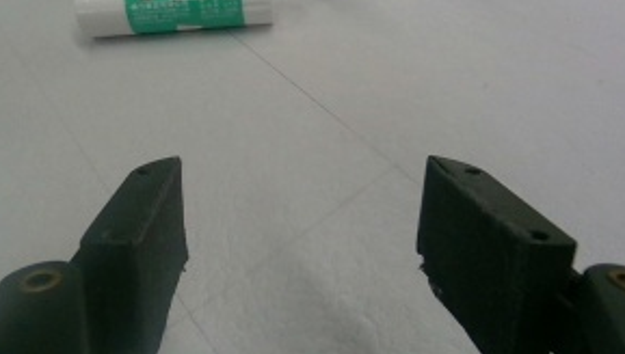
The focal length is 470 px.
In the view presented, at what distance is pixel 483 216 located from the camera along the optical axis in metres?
0.081

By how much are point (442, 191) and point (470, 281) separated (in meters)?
0.018

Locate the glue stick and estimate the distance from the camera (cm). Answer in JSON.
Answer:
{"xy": [174, 3], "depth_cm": 21.6}

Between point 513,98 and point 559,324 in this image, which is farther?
point 513,98

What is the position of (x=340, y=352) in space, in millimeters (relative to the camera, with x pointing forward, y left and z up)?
(143, -8, -53)

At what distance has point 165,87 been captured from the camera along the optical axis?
8.31 inches

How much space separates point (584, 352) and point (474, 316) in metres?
0.019

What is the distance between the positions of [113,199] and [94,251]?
0.016 m

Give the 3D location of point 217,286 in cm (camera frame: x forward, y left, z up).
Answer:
(15.5, 3.2, -3.6)

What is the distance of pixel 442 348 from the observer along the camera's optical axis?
145mm

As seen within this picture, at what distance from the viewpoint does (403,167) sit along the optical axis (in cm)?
18.4

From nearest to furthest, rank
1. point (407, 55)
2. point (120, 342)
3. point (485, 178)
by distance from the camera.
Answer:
point (120, 342), point (485, 178), point (407, 55)

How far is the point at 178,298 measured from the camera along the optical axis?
0.152m

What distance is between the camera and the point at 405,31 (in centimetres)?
23.2

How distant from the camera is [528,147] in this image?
0.190 meters

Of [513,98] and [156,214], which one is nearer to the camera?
[156,214]

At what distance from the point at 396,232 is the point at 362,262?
0.017 metres

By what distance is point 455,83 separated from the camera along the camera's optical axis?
0.692 ft
